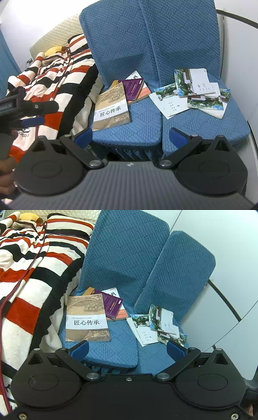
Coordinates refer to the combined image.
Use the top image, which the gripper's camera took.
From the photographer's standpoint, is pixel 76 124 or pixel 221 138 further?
pixel 76 124

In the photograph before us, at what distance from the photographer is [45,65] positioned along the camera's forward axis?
115.8cm

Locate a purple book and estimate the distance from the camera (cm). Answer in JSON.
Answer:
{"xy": [134, 89], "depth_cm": 60.7}

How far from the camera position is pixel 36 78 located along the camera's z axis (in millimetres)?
892

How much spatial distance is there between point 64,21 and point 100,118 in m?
1.538

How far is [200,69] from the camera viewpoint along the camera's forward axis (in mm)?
537

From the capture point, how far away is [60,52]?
4.131 ft

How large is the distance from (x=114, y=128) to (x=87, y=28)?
1.699 feet

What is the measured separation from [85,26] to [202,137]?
2.382 ft

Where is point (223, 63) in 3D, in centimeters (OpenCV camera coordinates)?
(54.3, -22.3, 52.9)

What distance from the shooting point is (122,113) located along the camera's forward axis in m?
0.522

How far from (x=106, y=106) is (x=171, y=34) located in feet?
1.491

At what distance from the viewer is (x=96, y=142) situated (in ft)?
1.629

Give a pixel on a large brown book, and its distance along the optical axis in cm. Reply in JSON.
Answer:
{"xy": [111, 107], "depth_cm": 57.5}

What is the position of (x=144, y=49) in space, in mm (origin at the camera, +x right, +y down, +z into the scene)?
(61, -247, 544)

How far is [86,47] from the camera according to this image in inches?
44.04

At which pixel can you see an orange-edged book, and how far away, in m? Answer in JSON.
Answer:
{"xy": [144, 92], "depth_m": 0.579}

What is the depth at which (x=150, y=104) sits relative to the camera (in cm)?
53.7

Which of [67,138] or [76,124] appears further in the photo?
[76,124]

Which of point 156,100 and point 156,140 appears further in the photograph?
point 156,100

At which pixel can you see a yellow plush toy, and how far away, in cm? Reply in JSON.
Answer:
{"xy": [54, 49], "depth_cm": 130.3}
